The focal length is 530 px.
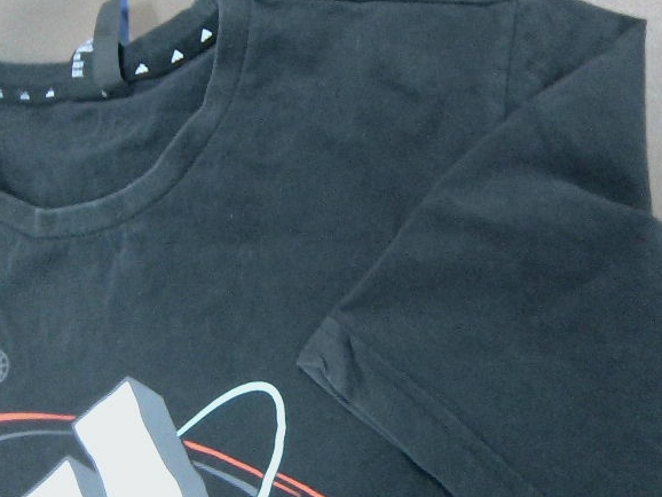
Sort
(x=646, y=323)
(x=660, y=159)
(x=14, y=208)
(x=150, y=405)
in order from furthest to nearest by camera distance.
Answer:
(x=14, y=208) > (x=150, y=405) > (x=660, y=159) > (x=646, y=323)

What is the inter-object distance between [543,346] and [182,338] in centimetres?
16.0

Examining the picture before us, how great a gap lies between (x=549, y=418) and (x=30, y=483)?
0.25 m

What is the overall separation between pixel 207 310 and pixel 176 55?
135 mm

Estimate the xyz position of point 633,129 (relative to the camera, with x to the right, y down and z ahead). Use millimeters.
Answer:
(119, -46, 206)

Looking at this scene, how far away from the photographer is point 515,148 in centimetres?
21.1

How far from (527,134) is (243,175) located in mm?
129

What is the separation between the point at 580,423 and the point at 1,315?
0.930ft

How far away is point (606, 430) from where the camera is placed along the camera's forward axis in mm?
181

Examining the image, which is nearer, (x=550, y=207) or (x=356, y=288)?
(x=550, y=207)

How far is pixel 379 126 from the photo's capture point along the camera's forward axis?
240mm

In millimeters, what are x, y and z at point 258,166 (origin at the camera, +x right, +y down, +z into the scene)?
(-35, -39, 254)

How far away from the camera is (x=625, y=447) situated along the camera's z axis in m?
0.18

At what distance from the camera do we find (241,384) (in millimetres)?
241

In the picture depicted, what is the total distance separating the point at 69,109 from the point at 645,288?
291 millimetres

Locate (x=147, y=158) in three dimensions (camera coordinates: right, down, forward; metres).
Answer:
(-0.094, -0.046, 0.273)

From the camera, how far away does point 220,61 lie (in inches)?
10.47

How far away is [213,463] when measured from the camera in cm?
23.9

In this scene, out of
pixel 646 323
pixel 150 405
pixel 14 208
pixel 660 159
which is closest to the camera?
pixel 646 323

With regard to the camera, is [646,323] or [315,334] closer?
[646,323]

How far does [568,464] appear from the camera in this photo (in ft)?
0.61

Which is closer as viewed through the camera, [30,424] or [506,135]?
[506,135]

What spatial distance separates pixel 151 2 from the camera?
0.29 m
